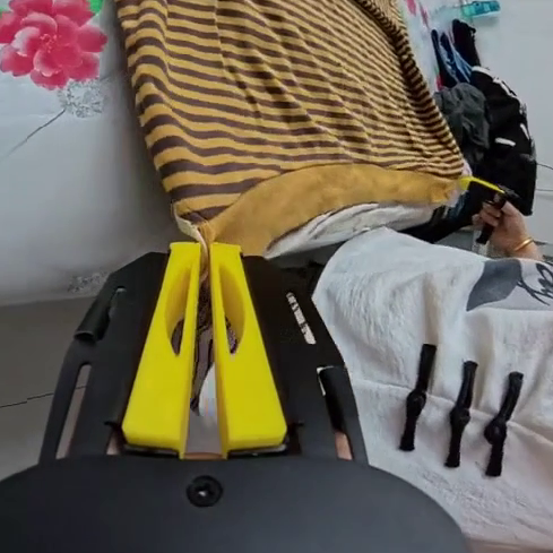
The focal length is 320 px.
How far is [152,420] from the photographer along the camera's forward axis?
62 millimetres

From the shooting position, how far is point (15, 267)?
0.135m

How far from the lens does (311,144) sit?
11.14 inches

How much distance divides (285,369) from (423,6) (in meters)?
1.061

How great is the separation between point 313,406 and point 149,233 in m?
0.163

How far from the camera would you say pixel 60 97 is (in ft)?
0.422

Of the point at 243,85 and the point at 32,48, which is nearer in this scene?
the point at 32,48

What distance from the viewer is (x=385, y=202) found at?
1.402 feet

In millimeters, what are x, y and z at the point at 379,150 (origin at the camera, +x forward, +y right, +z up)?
(397, 143, 162)

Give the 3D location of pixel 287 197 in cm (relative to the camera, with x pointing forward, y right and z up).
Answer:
(26.0, 1.0, 6.5)

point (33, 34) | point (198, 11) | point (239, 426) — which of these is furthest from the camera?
point (198, 11)

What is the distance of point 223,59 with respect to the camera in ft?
0.679

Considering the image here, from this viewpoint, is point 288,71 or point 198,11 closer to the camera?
point 198,11

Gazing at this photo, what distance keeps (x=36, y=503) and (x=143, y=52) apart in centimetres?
20.2

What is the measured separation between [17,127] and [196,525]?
0.184 metres

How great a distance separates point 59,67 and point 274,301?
0.173 metres

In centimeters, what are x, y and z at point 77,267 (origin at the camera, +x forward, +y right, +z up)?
(16.5, -11.8, 0.3)

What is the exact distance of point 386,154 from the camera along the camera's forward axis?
0.411m

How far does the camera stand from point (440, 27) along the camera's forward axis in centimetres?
78.6

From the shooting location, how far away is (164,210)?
0.643ft

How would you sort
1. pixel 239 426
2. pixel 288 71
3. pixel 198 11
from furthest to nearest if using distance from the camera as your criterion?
pixel 288 71 → pixel 198 11 → pixel 239 426

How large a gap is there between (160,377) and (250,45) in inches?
10.18

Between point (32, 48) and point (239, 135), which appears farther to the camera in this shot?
point (239, 135)
